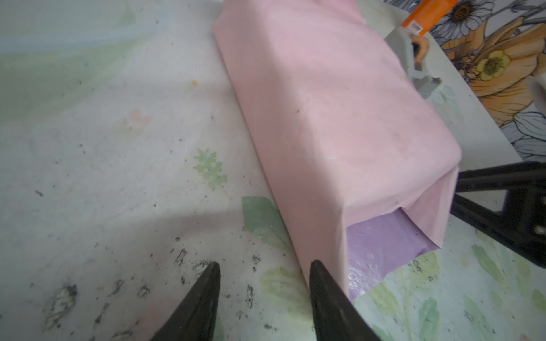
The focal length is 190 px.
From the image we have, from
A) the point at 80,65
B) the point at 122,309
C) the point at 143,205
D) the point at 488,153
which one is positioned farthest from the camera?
the point at 488,153

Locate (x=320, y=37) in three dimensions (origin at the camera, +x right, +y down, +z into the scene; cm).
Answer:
(4.1, -8.8, 14.3)

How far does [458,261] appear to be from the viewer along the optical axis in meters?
0.218

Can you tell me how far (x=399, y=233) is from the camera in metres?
0.201

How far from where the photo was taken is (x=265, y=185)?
0.168 metres

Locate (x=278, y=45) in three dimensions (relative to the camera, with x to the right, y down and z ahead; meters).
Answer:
(0.008, -0.072, 0.126)

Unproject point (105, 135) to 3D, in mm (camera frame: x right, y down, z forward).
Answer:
(-116, -19, 139)

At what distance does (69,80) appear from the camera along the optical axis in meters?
0.145

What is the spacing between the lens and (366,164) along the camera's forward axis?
0.107 metres

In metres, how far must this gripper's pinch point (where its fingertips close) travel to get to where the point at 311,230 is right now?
0.041

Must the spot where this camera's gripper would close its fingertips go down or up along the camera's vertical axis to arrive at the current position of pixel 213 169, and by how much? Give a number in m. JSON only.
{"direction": "up", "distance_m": 0.047}

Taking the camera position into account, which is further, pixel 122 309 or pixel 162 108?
pixel 162 108

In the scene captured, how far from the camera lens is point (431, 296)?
0.607ft

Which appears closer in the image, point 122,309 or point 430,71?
point 122,309

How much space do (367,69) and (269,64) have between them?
3.21 inches

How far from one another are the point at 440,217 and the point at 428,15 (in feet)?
1.446

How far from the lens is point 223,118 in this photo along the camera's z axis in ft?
0.591

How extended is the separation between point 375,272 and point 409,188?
0.288ft

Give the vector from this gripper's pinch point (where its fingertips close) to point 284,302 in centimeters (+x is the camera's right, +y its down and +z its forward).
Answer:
(1.4, 4.1, 4.3)

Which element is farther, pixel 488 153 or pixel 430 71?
pixel 430 71

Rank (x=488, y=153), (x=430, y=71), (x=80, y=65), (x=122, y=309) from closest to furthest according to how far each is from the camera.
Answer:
1. (x=122, y=309)
2. (x=80, y=65)
3. (x=488, y=153)
4. (x=430, y=71)

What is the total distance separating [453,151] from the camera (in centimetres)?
14.7

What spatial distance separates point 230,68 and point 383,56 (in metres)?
0.140

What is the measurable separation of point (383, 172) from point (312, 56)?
0.277ft

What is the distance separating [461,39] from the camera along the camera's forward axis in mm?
540

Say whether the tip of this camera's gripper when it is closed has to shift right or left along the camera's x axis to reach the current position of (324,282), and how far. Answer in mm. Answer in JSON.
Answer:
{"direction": "right", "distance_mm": 24}
